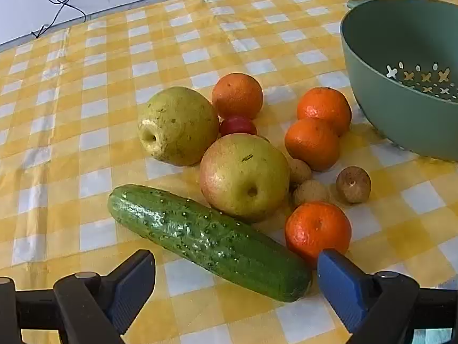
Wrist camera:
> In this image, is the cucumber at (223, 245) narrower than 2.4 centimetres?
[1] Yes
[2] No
2
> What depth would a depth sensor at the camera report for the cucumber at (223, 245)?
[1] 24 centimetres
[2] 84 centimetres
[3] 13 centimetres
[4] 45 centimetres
1
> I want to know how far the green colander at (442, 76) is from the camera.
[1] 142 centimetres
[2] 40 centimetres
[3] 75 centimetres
2
